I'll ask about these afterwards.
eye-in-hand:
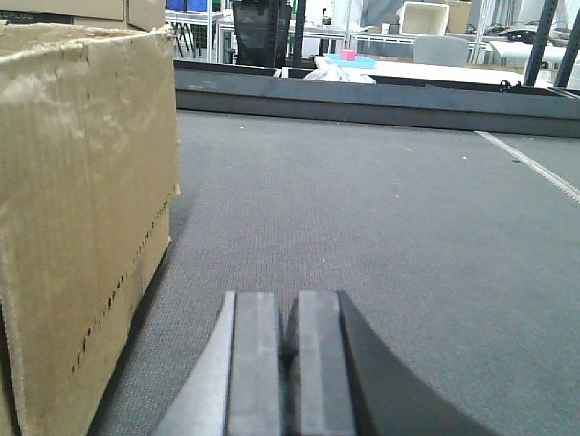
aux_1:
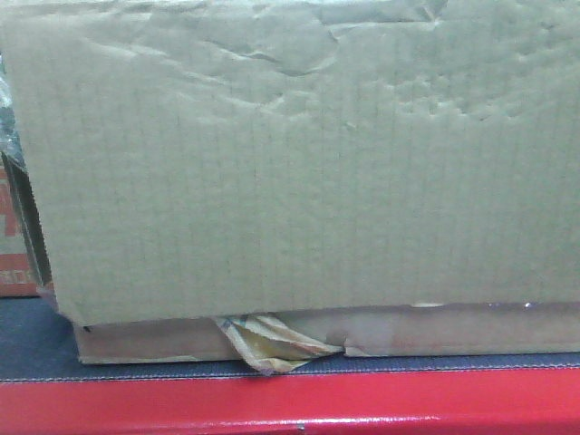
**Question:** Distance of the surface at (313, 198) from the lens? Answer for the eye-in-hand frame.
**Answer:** 60.0cm.

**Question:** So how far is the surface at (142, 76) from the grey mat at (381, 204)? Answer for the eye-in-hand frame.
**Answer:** 37.1cm.

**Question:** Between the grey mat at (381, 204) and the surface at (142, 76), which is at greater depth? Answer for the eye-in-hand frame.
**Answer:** The grey mat at (381, 204).

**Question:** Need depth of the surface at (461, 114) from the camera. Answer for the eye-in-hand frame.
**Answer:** 102.4cm.

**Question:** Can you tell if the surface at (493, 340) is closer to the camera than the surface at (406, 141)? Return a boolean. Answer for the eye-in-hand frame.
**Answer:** True

